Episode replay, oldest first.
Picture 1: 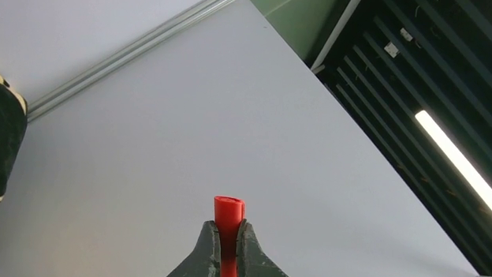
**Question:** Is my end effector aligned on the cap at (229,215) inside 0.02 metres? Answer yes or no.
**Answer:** Yes

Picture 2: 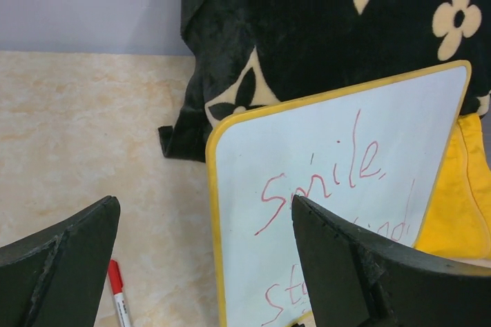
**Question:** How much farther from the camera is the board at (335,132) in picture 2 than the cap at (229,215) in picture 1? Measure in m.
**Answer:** 0.121 metres

